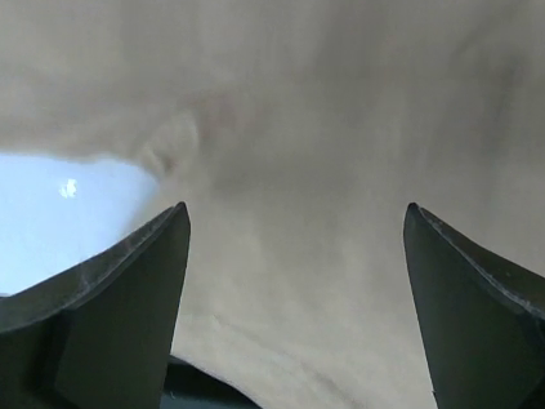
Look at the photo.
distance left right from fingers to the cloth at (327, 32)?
Right 1.0 centimetres
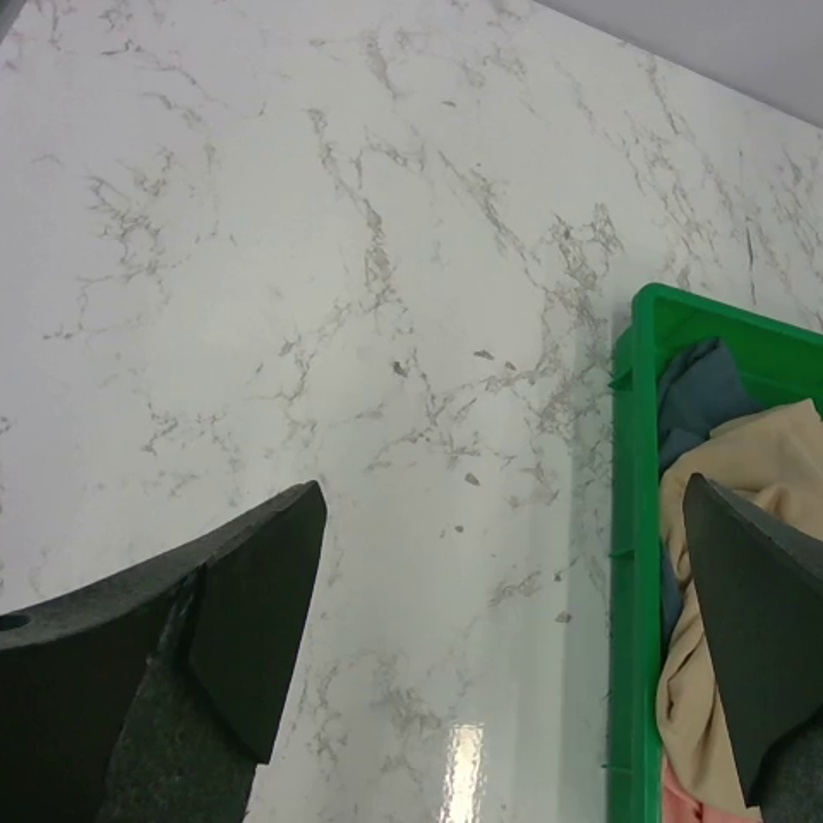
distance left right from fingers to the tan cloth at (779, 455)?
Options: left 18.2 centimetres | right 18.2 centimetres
right 18.2 centimetres
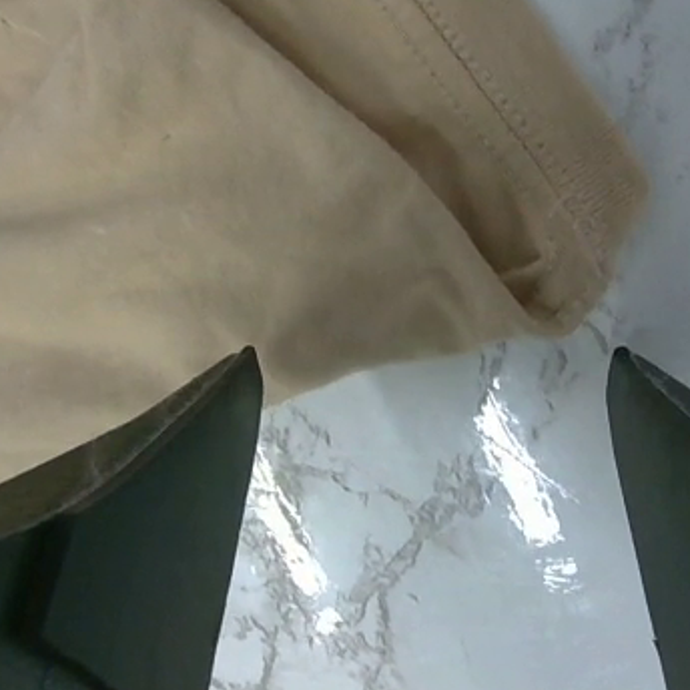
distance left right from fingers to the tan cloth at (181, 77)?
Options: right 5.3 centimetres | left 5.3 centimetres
left 5.3 centimetres
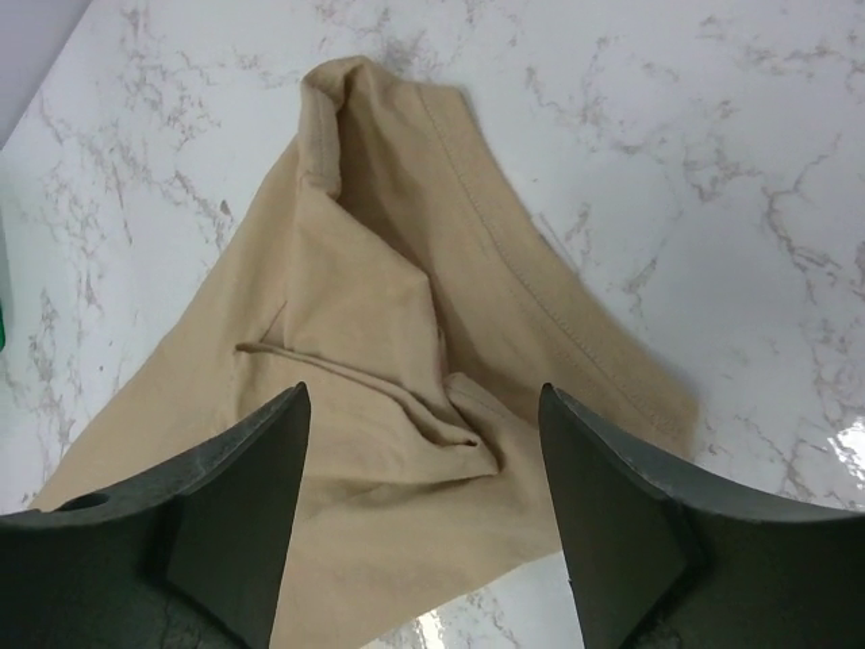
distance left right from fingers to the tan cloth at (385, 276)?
Left 1.9 centimetres
